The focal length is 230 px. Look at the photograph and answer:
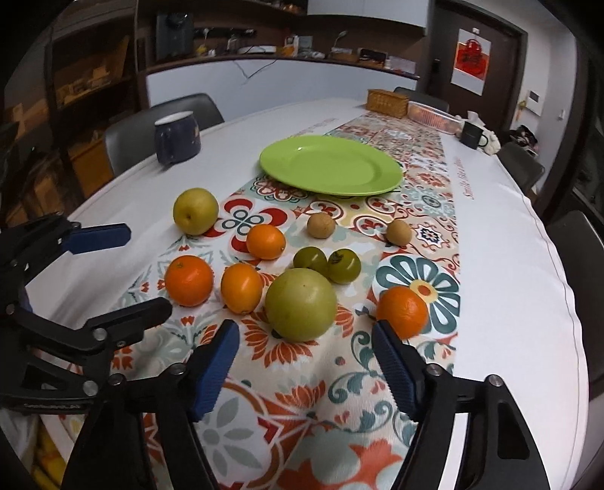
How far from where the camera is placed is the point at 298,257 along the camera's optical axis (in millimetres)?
189

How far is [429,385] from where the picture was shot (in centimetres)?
6.8

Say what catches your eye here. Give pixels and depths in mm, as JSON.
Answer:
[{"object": "dark blue mug", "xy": [176, 138], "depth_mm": 323}, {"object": "wicker box", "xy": [388, 100], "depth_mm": 727}, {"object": "pink basket", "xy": [434, 115], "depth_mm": 688}, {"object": "orange", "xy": [402, 311], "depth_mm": 145}, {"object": "empty green plate", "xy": [332, 166], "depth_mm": 344}, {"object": "yellow pear", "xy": [195, 211], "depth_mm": 202}]

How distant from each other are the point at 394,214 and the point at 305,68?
190.6 cm

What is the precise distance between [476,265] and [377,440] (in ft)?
0.736

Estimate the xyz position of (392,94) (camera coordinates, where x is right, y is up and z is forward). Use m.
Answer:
(0.357, 0.680, 0.730)

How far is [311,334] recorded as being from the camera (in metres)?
0.144

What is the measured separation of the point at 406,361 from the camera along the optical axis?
0.080m

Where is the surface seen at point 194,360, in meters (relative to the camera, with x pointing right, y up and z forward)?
(-0.044, -0.040, 0.079)

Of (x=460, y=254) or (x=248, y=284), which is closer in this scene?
(x=248, y=284)

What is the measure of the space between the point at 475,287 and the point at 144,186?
491 mm

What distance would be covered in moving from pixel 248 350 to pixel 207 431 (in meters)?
0.067

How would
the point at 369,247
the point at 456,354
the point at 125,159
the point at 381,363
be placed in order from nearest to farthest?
1. the point at 381,363
2. the point at 456,354
3. the point at 369,247
4. the point at 125,159

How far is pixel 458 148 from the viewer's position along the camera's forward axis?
601 millimetres

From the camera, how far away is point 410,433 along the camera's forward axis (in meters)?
0.113

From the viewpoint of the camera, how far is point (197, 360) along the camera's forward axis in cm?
7.9

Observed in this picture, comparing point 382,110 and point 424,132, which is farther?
point 382,110

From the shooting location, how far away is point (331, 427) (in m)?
0.120
